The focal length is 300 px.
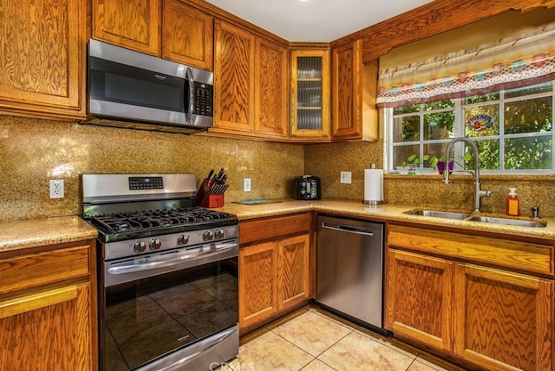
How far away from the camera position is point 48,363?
1259mm

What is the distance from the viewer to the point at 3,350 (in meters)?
1.16

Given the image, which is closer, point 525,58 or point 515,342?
point 515,342

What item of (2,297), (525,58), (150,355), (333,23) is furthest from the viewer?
(333,23)

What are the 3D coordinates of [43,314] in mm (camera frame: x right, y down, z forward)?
(-988, 542, 1250)

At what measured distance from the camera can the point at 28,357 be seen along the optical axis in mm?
1219

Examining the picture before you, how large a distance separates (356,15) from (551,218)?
74.2 inches

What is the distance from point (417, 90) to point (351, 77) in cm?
54

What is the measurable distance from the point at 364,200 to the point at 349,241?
0.49 m

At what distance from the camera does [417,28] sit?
2157 mm

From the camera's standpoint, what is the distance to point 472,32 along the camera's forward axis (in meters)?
2.10

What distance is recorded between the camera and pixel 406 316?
1.92 meters

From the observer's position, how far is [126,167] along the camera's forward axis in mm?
2009

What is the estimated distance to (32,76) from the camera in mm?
1446

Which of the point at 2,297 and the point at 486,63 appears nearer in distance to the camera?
the point at 2,297

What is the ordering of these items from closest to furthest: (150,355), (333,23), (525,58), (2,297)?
(2,297) → (150,355) → (525,58) → (333,23)

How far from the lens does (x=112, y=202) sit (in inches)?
74.4

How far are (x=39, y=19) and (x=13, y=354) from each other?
1.52 m

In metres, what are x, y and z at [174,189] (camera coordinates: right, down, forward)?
(-0.75, 0.03, 2.16)

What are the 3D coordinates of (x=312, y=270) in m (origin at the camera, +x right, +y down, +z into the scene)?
(0.29, 0.70, 2.44)

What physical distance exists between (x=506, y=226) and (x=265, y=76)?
6.49 feet

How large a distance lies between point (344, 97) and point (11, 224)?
2.43 metres
